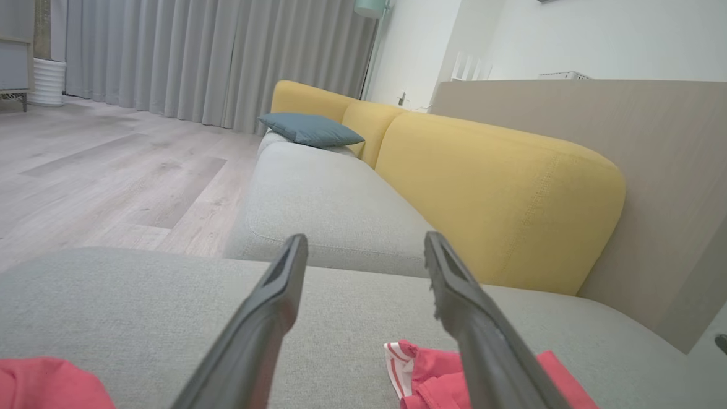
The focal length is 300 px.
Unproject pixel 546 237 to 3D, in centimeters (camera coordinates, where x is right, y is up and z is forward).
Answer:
(42.5, -7.8, 69.3)

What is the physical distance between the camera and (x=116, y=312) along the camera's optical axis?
29.3 cm

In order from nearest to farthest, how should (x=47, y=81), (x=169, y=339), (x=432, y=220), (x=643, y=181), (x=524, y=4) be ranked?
(x=169, y=339) → (x=643, y=181) → (x=432, y=220) → (x=524, y=4) → (x=47, y=81)

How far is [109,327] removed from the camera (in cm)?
27.2

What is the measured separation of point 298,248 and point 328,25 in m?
3.82

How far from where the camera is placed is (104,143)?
1879 mm

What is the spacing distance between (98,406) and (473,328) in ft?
0.70

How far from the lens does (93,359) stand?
23.9 cm

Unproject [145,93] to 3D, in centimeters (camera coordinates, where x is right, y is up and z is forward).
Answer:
(-226.1, 115.7, 311.2)

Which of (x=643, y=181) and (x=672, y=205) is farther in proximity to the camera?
(x=643, y=181)

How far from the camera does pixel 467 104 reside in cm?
154.7

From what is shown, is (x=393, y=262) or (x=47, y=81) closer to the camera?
(x=393, y=262)

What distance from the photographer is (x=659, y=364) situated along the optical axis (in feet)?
1.46

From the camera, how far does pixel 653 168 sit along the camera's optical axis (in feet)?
2.34

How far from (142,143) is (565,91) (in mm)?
2451

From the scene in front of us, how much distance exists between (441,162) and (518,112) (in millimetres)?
429

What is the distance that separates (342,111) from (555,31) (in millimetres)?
1741

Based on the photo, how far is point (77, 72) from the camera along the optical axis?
290.7 cm

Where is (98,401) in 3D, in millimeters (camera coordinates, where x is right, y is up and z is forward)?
(-151, -112, 160)

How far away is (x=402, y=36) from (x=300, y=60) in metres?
1.31

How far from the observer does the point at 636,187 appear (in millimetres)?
741

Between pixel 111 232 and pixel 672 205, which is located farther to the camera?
pixel 111 232

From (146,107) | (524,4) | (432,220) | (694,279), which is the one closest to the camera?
(694,279)
